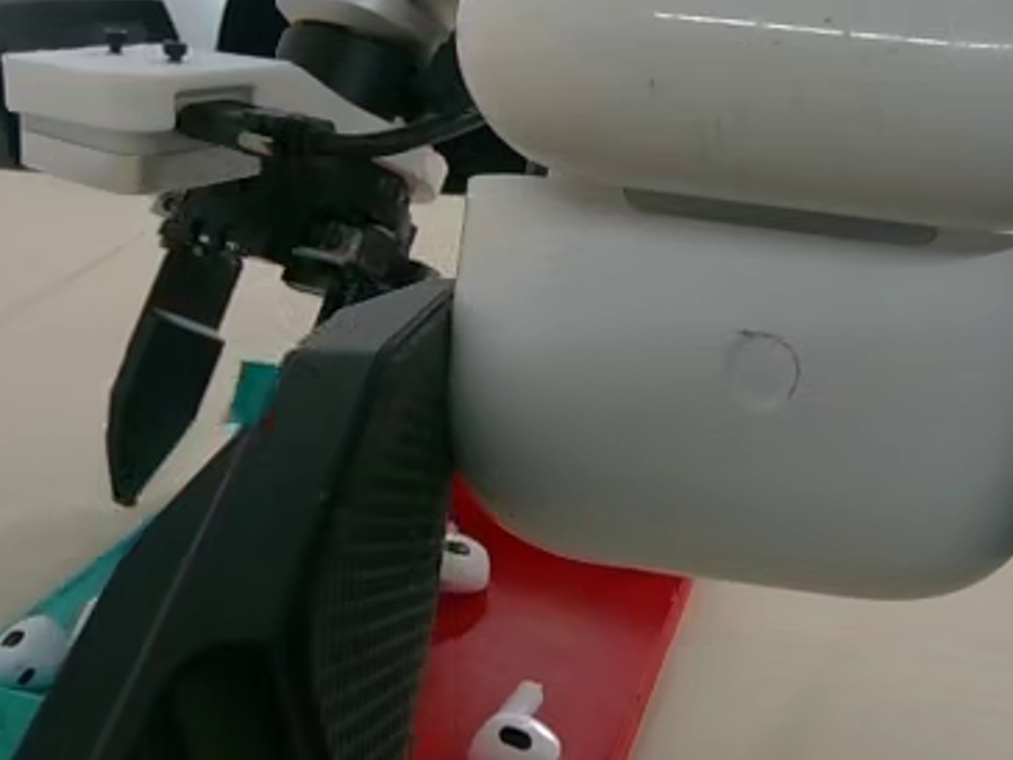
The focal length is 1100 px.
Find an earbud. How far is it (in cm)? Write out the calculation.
Location: (513, 758)
Endpoints: (474, 741), (557, 741)
Size in pixels = 557 - 474 = 83 px
True size ~ 1.7 cm
Depth = focal length * true size / size in pixels = 1100 * 1.7 / 83 = 22.5 cm
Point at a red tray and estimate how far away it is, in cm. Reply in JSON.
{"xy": [585, 633], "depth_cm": 28.1}
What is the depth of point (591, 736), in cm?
24.6
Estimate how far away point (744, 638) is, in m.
0.289
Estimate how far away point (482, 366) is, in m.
0.089
